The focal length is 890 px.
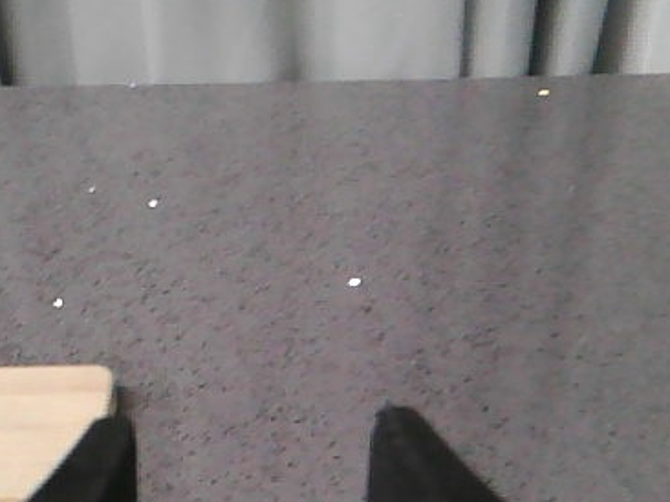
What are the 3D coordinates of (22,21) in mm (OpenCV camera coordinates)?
(-228, -168, 640)

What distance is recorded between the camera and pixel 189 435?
380 mm

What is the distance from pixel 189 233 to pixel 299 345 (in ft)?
0.365

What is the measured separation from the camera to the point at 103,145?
0.577 meters

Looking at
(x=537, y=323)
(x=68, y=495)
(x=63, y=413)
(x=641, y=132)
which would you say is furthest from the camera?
(x=641, y=132)

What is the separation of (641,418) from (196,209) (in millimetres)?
260

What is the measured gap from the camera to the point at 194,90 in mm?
643

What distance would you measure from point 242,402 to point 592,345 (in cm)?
16.7

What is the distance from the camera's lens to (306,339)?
0.431 meters

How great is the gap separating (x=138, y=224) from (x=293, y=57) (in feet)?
0.729

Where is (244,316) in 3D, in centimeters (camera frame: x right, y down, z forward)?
(-4.5, 3.2, 44.3)

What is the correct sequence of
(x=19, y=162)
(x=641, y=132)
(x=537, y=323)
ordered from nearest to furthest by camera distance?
(x=537, y=323), (x=19, y=162), (x=641, y=132)

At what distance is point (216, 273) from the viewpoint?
46.9 cm

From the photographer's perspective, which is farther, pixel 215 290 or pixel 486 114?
pixel 486 114

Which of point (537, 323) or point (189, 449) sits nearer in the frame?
point (189, 449)

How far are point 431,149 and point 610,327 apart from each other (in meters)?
0.184

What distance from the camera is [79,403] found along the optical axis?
0.367 metres

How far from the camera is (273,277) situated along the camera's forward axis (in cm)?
46.9

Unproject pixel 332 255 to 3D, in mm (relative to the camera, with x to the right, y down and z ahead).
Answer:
(-2, 2, 486)

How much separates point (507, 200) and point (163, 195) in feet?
0.666

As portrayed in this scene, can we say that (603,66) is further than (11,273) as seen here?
Yes

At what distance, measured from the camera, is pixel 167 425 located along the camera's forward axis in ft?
1.258

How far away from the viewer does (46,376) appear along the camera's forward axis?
37.9cm
